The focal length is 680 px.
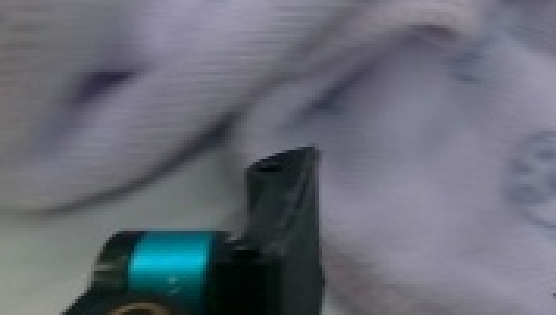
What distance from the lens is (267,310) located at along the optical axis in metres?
0.073

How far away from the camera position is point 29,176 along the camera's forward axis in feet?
0.388

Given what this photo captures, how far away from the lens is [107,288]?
0.261 ft

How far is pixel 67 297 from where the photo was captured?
4.40 inches
